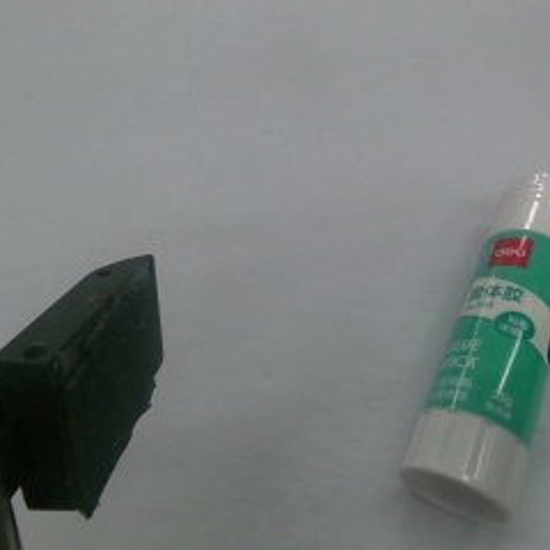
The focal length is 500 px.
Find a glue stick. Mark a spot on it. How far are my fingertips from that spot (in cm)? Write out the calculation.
Where the fingertips would meet: pixel (350, 303), depth ≈ 11.2 cm
Glue stick: pixel (464, 468), depth ≈ 10.0 cm
Ahead = object depth - fingertip depth = 10.0 - 11.2 = -1.2 cm
Right of the fingertips ≈ 2.2 cm
Down from the fingertips ≈ 3.3 cm
Total distance = √(ahead² + right² + down²) = √((-1.2)² + 2.2² + 3.3²) = 4.1 cm
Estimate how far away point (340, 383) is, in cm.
13.6
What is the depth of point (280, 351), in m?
0.142
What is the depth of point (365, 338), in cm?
14.4
